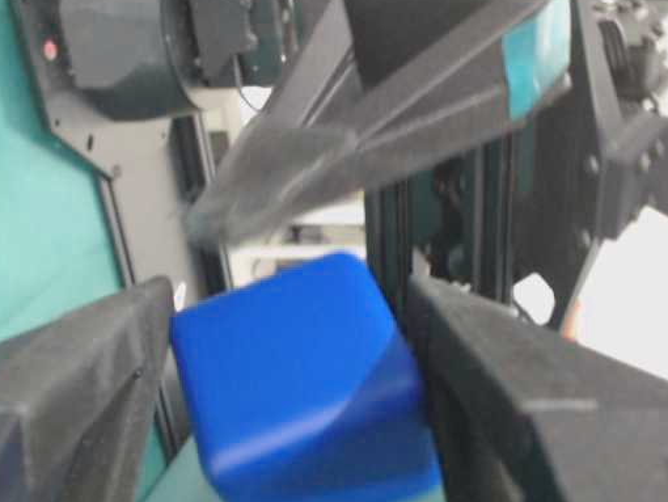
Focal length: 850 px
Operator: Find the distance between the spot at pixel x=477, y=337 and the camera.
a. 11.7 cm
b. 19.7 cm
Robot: a. 11.7 cm
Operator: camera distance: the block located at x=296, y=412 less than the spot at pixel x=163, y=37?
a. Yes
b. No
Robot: a. Yes
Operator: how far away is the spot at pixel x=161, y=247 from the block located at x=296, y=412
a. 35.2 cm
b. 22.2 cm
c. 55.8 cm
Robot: c. 55.8 cm
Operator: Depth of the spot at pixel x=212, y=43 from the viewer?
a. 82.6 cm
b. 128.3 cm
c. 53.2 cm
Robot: c. 53.2 cm
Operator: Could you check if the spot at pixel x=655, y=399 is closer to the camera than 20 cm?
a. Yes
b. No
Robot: a. Yes
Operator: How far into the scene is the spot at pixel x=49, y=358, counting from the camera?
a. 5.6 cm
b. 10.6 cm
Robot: b. 10.6 cm
